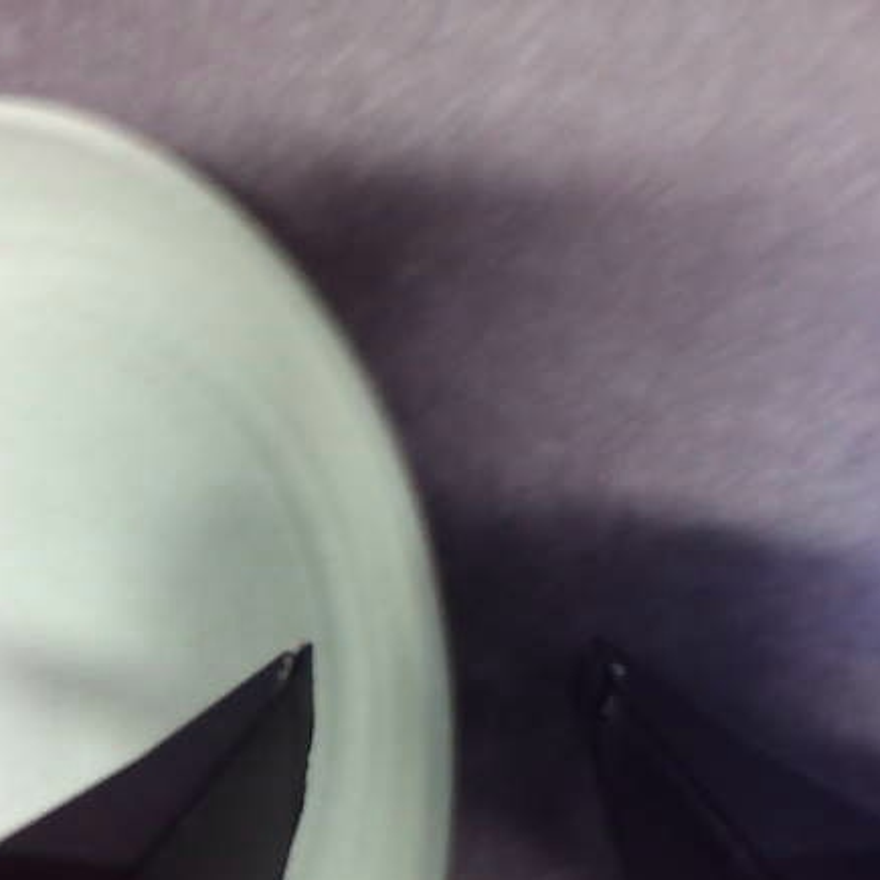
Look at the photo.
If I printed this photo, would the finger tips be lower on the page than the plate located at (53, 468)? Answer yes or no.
Yes
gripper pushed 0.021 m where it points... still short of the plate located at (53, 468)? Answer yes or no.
Yes
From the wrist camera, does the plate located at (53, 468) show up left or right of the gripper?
Left
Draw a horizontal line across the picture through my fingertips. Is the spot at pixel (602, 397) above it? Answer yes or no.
Yes
